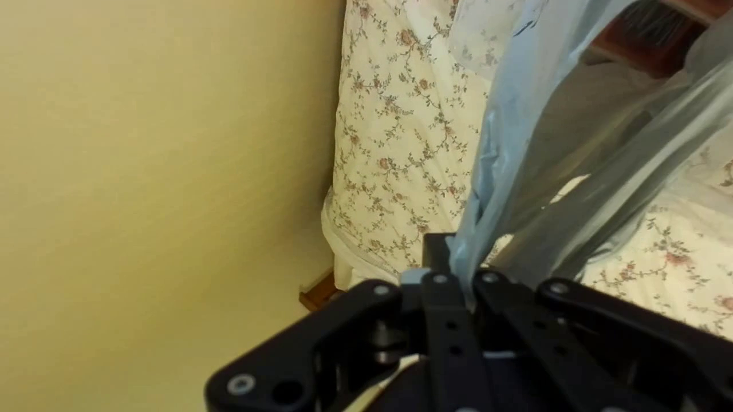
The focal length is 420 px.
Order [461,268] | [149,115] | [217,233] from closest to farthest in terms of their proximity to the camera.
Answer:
[461,268], [149,115], [217,233]

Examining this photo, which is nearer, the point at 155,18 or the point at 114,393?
the point at 155,18

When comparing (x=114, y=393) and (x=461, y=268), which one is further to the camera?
(x=114, y=393)

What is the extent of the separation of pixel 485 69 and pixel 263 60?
1.689 ft

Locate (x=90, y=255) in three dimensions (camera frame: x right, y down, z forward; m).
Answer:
(-0.623, 0.104, 0.937)

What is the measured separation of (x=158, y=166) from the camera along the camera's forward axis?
0.94 m

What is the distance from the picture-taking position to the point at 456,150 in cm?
102.8

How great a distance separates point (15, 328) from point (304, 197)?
34.24 inches

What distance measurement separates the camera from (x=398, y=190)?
1.25 meters

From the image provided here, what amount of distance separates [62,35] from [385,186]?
84.1 cm

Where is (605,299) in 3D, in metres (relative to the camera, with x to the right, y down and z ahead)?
(0.065, 0.025, 0.115)

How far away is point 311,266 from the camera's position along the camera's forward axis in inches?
72.61

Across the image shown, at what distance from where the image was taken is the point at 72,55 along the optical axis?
681 mm

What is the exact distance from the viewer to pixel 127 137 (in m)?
0.85

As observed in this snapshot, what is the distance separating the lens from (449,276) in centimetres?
12.8

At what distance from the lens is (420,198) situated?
1204 millimetres

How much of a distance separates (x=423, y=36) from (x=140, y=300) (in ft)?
3.29

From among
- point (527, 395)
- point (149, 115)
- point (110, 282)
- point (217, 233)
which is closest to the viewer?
point (527, 395)

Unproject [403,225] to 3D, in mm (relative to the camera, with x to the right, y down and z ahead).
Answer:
(107, 51, 1325)

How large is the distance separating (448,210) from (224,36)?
697 millimetres

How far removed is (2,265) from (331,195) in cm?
94.0

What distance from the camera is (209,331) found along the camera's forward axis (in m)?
1.53

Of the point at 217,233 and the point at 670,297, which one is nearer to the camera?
the point at 670,297
